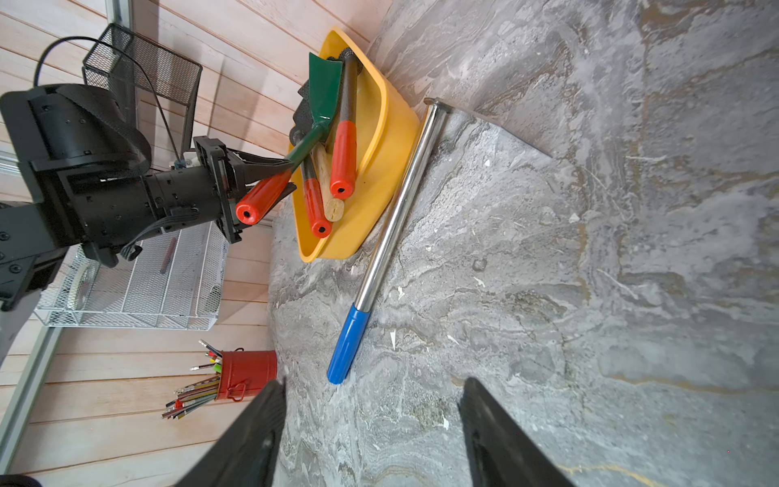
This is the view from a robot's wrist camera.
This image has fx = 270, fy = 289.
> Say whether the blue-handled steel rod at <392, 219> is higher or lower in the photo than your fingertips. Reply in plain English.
The blue-handled steel rod at <392, 219> is higher in the photo.
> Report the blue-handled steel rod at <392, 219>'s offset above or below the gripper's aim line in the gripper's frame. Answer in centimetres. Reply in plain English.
For the arm to point straight at the blue-handled steel rod at <392, 219>, its up/down shift in the gripper's own frame is 3.7 centimetres down.
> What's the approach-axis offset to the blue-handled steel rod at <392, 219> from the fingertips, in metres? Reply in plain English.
Along where the gripper points, the separation between its tips and the blue-handled steel rod at <392, 219> is 0.238 metres.
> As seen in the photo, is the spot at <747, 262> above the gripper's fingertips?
Yes.
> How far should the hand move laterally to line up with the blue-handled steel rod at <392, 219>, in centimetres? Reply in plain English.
To be in line with the blue-handled steel rod at <392, 219>, the fingertips should slide 2.0 centimetres to the right.
